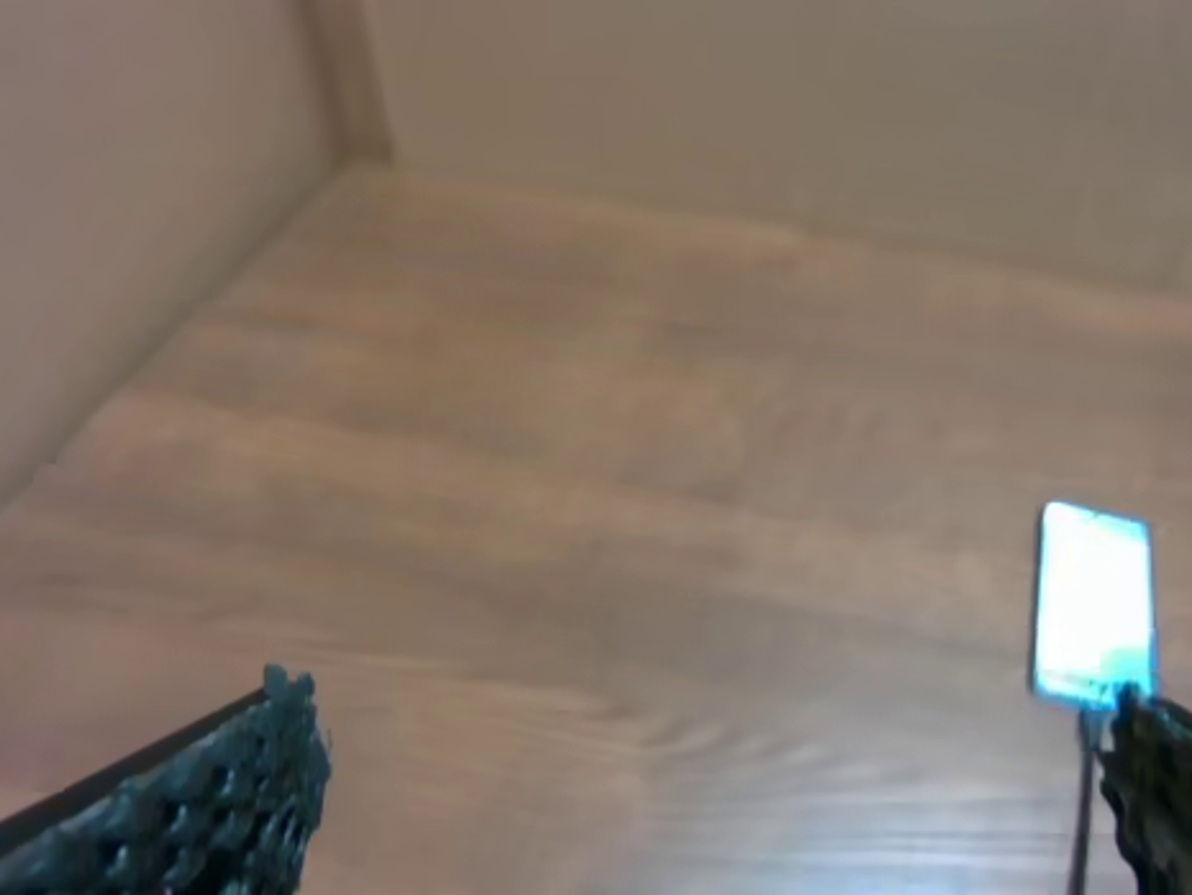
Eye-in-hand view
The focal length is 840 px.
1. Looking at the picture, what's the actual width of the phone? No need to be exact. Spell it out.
eight centimetres
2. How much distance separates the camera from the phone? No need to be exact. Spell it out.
fifty-seven centimetres
